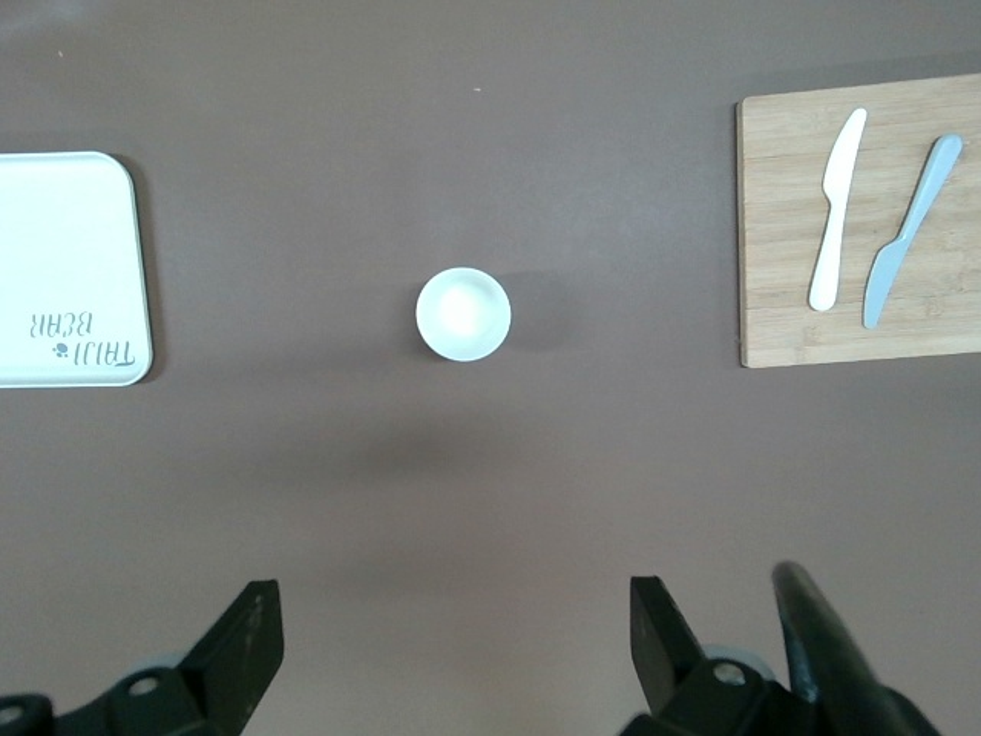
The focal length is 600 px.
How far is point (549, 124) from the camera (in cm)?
53.2
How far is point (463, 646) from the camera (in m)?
0.62
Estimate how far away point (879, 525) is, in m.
0.58
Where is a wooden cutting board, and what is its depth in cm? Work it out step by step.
Pixel: (788, 131)
Edges: (858, 85), (863, 358)
Size in the image = √((863 − 858)² + (358 − 85)²) = 273 px
Actual size ≈ 23.8 cm
Distance from the camera = focal length × actual size / size in the image = 600 × 23.8 / 273 = 52.3 cm
